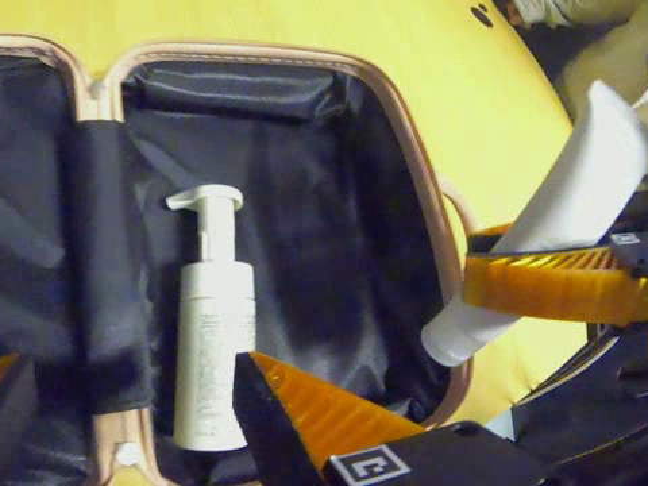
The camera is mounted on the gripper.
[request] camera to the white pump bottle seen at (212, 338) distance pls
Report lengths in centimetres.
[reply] 22.8 cm
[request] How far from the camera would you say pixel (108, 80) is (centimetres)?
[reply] 20.9 cm
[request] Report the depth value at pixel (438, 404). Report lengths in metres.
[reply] 0.282 m
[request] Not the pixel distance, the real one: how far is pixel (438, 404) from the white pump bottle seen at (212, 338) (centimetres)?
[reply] 17.2 cm
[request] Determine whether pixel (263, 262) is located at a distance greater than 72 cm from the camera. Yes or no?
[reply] No
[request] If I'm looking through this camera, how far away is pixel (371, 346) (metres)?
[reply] 0.315 m
